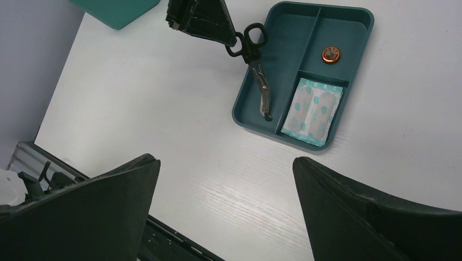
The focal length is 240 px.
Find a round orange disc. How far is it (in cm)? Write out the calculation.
Pixel: (331, 53)
Edge pixels: (322, 54), (340, 54)
Size in pixels = 340 - 322 = 18 px
Physical size ≈ 2.5 cm
Distance = focal length · physical size / size in pixels = 240 · 2.5 / 18 = 33.3 cm
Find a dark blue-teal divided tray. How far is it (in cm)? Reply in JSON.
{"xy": [308, 27], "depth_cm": 38.1}
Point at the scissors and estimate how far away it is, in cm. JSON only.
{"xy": [250, 54], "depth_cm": 34.0}
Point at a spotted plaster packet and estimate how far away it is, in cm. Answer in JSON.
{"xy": [316, 97], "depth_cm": 35.1}
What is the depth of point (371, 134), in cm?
32.2
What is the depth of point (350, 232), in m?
0.081
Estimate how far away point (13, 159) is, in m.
0.627
